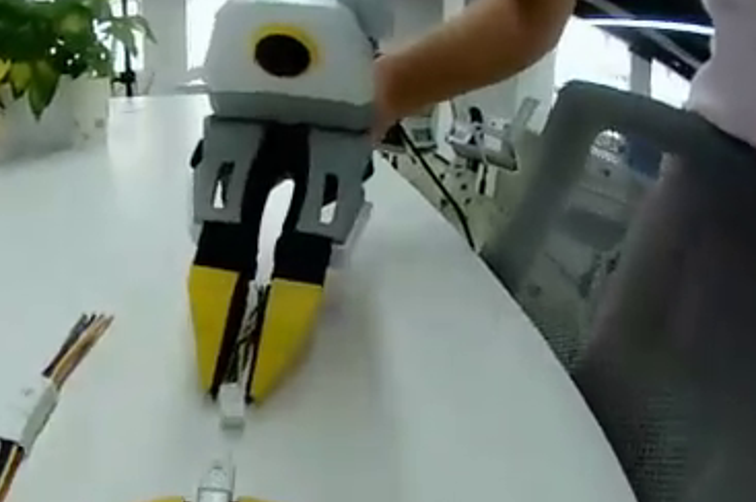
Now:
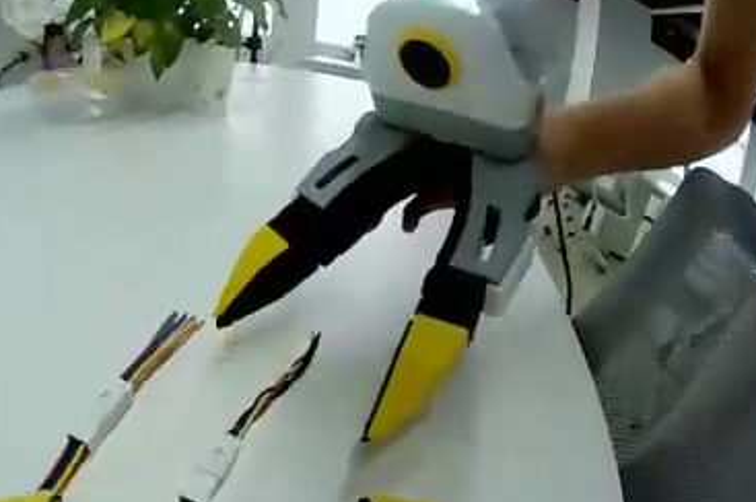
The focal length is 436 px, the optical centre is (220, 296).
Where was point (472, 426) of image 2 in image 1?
[397, 355]
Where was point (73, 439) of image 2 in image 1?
[3, 440]
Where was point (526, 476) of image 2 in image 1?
[465, 386]
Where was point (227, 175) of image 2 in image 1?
[116, 194]
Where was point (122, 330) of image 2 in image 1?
[36, 338]
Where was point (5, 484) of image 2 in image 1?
out of view
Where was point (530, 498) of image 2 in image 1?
[476, 404]
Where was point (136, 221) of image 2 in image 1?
[35, 246]
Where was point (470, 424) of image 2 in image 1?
[394, 353]
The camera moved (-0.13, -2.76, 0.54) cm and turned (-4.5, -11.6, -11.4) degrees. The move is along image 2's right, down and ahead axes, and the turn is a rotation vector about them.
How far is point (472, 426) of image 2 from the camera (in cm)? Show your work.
In image 1: (397, 355)
Lens distortion: too large to triangulate
Depth by eye: about 17.4 cm
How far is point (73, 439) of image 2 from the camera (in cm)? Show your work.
In image 1: (3, 440)
Lens distortion: too large to triangulate
Depth by eye: about 15.9 cm
